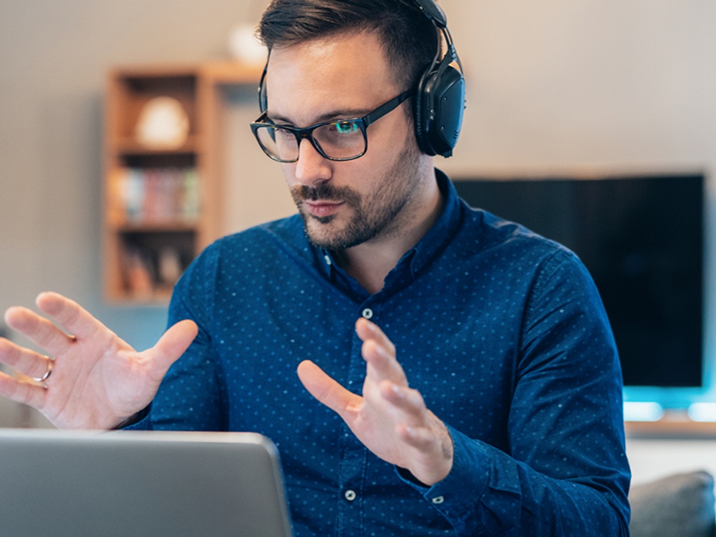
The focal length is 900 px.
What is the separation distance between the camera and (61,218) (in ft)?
12.9

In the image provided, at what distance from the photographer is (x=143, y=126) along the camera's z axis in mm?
3673

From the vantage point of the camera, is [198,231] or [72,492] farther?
[198,231]

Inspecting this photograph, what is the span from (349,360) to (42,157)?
121 inches

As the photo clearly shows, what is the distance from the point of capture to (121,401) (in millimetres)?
1063

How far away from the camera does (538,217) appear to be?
349 centimetres

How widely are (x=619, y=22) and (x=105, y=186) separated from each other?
7.13ft

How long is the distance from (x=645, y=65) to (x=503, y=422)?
2.72 m

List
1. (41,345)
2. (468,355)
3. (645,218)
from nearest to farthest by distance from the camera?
(41,345) → (468,355) → (645,218)

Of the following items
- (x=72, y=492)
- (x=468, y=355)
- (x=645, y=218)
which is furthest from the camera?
(x=645, y=218)

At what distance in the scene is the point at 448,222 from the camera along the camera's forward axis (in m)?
1.35

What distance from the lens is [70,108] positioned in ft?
13.0

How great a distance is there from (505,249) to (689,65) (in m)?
2.59

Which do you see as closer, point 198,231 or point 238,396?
point 238,396

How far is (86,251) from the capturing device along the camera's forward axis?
3929 millimetres

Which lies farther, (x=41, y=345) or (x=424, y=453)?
(x=41, y=345)

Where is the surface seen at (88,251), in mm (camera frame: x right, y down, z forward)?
(-1175, -74, 3929)

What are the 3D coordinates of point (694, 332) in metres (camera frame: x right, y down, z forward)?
(1.27, 0.24, 3.38)

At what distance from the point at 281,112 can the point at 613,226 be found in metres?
2.43

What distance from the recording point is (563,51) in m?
3.64

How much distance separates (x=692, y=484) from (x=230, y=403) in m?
0.70

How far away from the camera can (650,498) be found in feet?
4.43

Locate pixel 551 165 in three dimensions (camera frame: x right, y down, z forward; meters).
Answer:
(0.78, -0.42, 3.65)
